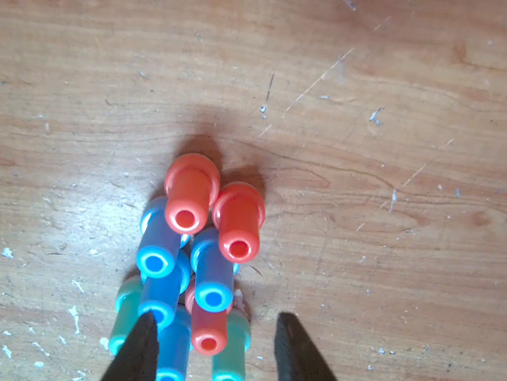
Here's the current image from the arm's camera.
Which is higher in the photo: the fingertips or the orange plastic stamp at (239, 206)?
The orange plastic stamp at (239, 206)
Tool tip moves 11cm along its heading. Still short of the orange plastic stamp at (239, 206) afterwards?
Nope
